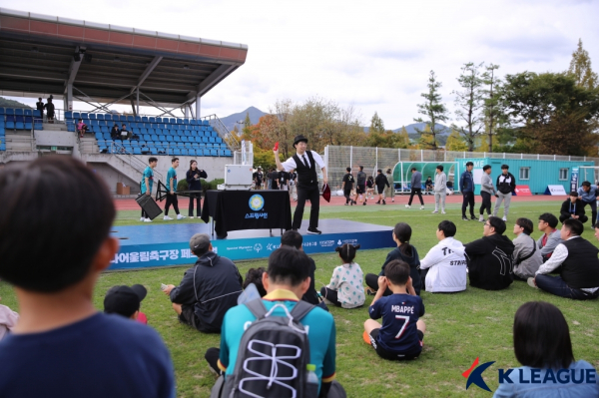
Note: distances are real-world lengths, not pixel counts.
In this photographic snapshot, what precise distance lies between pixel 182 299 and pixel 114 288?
1338 millimetres

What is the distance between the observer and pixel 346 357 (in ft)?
13.0

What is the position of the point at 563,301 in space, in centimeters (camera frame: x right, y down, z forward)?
(350, 136, 576)

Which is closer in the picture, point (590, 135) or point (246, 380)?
point (246, 380)

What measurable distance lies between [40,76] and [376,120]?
152 ft

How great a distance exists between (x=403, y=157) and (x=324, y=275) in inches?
1017

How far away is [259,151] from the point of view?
148 feet

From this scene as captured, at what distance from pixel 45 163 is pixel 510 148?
57731mm

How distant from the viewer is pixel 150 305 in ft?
17.7

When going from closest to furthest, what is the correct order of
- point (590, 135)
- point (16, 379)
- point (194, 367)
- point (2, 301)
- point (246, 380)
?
point (16, 379), point (246, 380), point (194, 367), point (2, 301), point (590, 135)

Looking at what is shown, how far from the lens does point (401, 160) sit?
1228 inches

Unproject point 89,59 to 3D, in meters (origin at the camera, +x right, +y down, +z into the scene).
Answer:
(-12.21, -8.12, 25.27)

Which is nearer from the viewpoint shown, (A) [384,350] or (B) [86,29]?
(A) [384,350]

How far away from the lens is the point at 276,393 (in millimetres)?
1769

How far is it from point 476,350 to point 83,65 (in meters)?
29.3

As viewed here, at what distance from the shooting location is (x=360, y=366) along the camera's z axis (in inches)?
149

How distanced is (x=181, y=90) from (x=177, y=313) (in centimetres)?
2979

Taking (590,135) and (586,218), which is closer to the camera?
(586,218)

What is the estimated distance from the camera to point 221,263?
4488 millimetres

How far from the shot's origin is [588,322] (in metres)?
4.95

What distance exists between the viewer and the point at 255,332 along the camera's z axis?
5.93 feet

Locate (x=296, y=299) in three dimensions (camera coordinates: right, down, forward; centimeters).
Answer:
(-2, 50, 218)

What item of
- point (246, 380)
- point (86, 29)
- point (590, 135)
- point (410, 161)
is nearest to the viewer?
point (246, 380)
